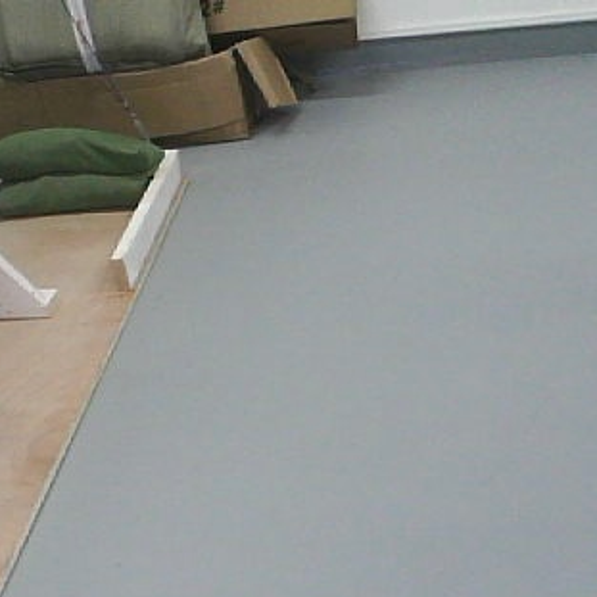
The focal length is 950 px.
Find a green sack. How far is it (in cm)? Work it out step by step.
Location: (41, 152)
Edges: (68, 127), (69, 173)
Span in pixels = √((69 − 68)² + (173 − 127)²) = 46 px
Physical span ≈ 11.8 cm
Distance = focal length × physical span / span in pixels = 950 × 11.8 / 46 = 243.7 cm
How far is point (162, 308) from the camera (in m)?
2.097
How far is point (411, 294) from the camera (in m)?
2.013
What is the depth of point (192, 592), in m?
1.373
